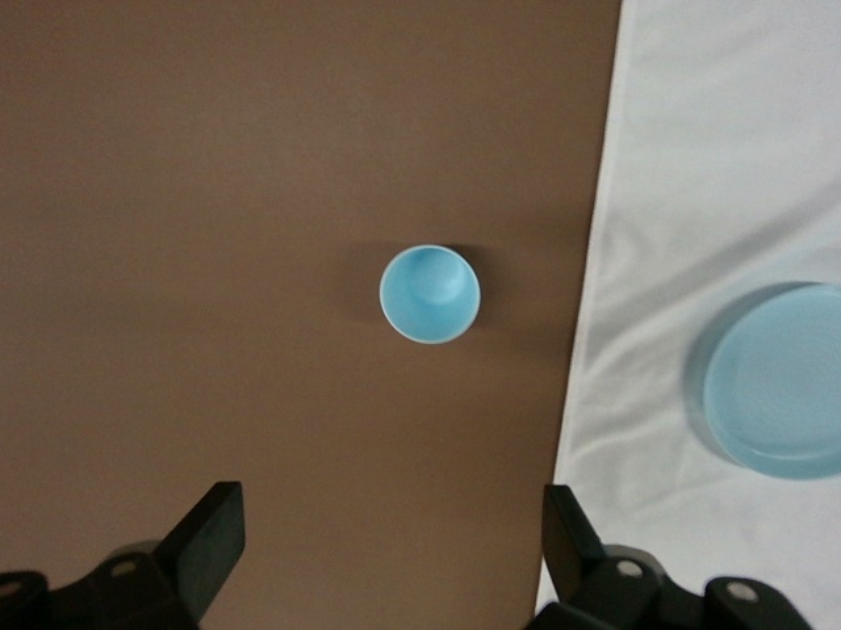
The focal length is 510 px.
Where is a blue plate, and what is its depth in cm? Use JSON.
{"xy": [778, 382], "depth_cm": 45.8}
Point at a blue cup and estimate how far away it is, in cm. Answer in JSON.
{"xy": [431, 294], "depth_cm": 45.2}
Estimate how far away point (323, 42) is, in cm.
42.3
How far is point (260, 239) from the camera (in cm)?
47.1
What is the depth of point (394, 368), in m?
0.493
